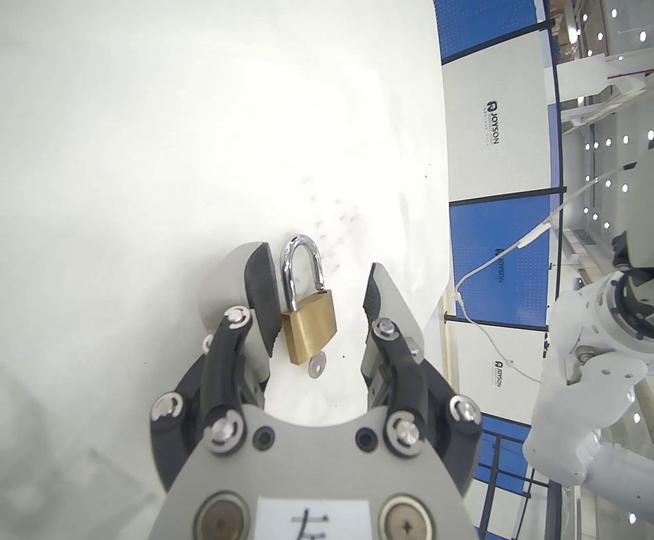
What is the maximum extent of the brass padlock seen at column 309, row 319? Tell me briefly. 0.075 m, roughly.
